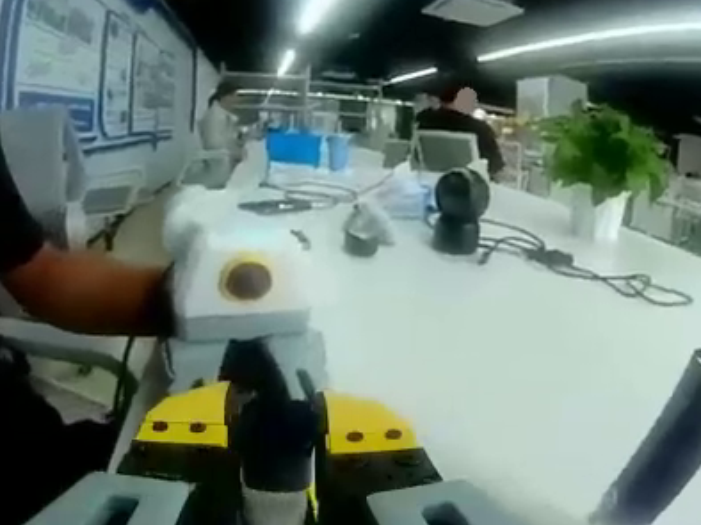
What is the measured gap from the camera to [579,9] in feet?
9.167

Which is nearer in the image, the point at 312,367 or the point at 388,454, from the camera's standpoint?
the point at 388,454

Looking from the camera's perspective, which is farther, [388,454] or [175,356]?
[175,356]

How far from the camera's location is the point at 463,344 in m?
0.357

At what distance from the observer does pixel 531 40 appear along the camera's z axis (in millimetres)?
3567

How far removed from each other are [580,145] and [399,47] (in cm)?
499.0

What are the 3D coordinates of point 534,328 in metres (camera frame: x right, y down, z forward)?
(0.211, 0.080, 0.391)

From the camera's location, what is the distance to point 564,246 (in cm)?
72.6

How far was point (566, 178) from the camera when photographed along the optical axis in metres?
0.762

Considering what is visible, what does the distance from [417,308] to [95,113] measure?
2772 millimetres

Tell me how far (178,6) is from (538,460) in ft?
16.637

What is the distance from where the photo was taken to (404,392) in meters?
0.283

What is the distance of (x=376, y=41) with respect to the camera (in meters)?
4.816

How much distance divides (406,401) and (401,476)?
0.701 feet

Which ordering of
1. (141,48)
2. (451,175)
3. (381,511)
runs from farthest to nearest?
(141,48), (451,175), (381,511)

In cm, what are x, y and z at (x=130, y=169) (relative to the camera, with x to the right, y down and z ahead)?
(-200.2, -81.2, 294.7)

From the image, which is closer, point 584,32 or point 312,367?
point 312,367

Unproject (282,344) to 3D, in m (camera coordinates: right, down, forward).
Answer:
(-0.038, 0.047, 0.210)

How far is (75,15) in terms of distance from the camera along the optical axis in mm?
1498

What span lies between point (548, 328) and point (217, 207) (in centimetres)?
37.7

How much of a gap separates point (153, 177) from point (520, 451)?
410.2 centimetres

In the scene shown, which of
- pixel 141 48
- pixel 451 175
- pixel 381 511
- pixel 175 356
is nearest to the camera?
pixel 381 511

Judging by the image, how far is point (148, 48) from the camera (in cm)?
289.8
